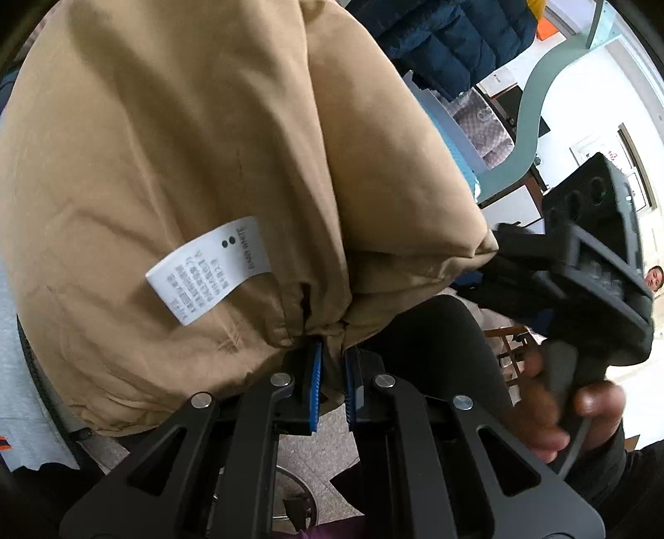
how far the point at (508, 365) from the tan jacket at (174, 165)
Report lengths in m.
2.112 m
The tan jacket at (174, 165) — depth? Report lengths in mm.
69 mm
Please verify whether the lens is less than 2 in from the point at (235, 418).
No
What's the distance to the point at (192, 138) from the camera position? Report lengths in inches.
2.6 in
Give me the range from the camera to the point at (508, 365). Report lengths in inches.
58.2 in
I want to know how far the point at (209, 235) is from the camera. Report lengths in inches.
3.0 in
